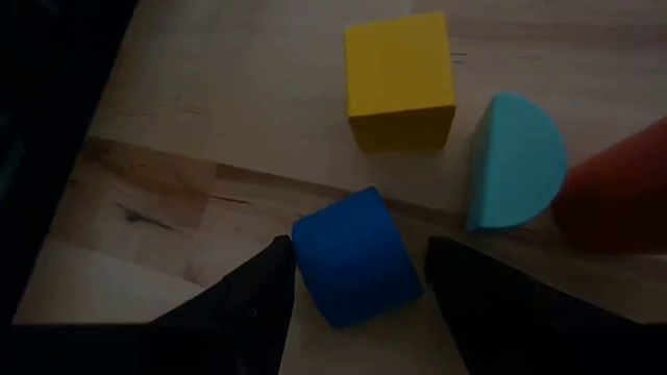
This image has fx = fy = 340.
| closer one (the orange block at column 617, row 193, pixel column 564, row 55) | The orange block at column 617, row 193 |
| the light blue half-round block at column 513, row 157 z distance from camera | 7.9 cm |
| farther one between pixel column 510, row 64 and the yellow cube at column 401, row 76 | Pixel column 510, row 64 |
